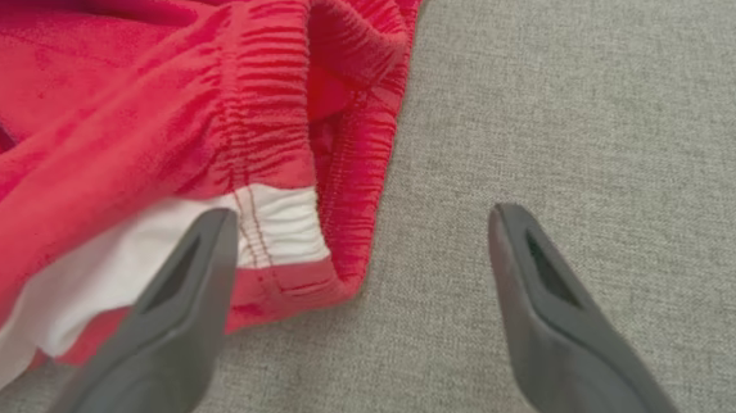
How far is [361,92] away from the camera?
193 mm

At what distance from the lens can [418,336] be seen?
0.166m

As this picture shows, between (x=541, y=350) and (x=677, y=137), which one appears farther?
(x=677, y=137)

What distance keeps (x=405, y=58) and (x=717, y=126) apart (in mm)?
106

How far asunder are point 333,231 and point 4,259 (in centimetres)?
8.0

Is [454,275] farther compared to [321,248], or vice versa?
[454,275]

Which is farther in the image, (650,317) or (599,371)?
(650,317)

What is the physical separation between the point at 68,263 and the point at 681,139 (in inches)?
7.13

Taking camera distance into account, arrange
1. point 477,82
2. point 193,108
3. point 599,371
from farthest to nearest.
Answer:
point 477,82, point 193,108, point 599,371

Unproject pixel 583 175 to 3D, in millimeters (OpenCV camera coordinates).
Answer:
(67, -10, 192)

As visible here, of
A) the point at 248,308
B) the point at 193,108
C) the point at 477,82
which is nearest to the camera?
the point at 193,108

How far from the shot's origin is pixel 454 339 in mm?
165

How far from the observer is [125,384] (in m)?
0.077

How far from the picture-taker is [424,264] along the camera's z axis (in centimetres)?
17.8

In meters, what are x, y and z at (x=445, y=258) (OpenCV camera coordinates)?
(0.022, 0.015, 0.179)

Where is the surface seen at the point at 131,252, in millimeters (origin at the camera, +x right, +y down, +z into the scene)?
(-50, 10, 134)

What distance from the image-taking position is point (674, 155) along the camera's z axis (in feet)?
0.643

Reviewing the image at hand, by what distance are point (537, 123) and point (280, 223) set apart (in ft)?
0.354

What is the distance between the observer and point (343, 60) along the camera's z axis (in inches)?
6.95

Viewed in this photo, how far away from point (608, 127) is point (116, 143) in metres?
0.150

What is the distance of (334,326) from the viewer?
16.9 cm

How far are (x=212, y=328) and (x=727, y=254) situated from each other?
0.148 meters

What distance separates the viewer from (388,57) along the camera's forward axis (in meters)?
0.183
